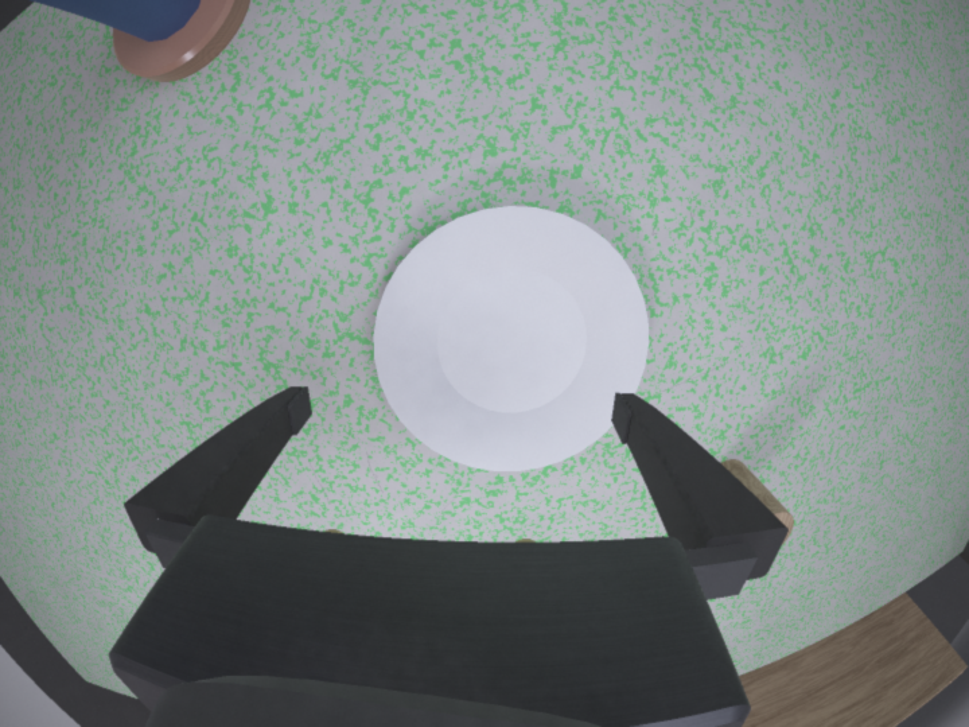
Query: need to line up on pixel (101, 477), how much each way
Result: I'd say 29.8 cm to the left and 11.1 cm down.
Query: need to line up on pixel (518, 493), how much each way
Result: I'd say 2.9 cm to the right and 10.7 cm down.
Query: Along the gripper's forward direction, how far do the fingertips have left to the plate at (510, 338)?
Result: Roughly 8.7 cm ahead of the tips.
